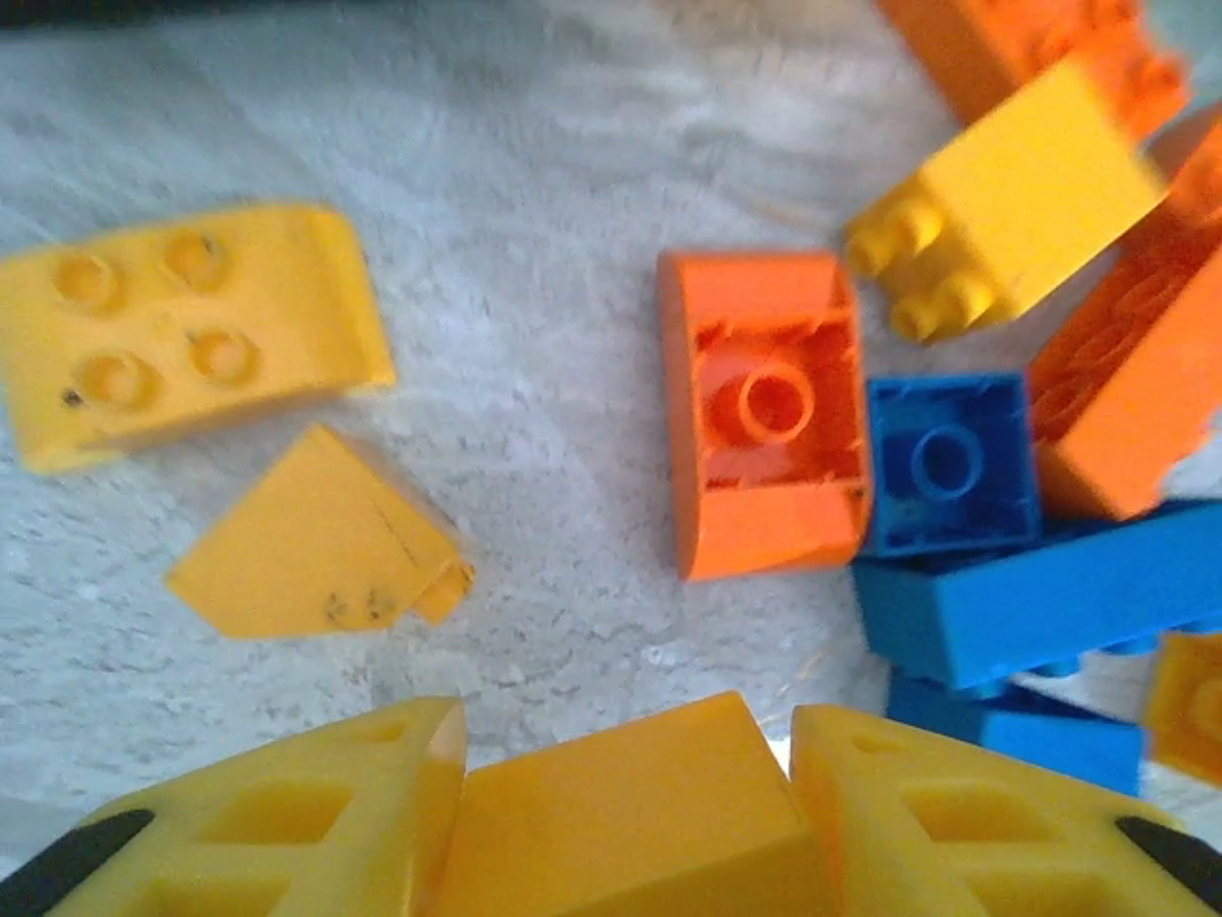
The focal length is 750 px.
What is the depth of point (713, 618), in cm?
15.0
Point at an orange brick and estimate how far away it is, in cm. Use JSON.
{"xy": [764, 440], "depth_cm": 13.1}
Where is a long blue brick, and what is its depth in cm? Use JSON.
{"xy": [1049, 602], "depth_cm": 12.7}
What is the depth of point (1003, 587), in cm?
12.6
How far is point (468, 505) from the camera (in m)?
0.144
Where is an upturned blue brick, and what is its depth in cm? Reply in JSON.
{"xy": [948, 461], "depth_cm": 13.8}
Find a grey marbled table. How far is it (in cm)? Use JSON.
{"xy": [533, 172], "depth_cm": 14.9}
